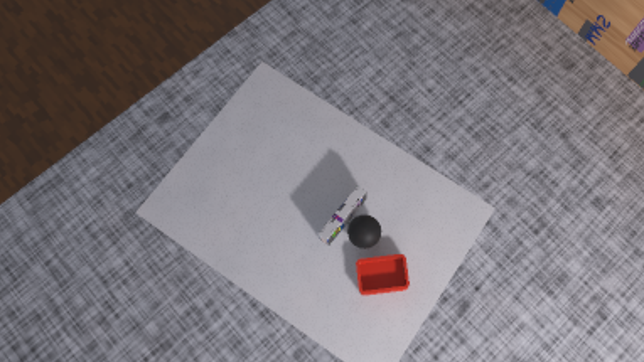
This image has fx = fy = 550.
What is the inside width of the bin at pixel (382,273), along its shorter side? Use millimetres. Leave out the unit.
48
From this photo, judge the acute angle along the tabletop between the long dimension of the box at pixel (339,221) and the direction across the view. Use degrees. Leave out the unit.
51
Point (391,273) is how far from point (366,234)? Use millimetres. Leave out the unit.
85
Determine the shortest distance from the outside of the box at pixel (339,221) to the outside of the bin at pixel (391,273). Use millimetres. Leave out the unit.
56
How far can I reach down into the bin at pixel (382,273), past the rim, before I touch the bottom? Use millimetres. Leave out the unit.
19
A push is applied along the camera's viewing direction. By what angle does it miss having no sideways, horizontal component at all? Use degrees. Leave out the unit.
18
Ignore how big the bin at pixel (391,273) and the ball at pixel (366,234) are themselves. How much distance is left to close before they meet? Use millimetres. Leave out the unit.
15
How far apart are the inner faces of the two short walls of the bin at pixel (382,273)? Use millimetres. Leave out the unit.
73
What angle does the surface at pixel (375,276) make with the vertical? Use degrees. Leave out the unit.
90
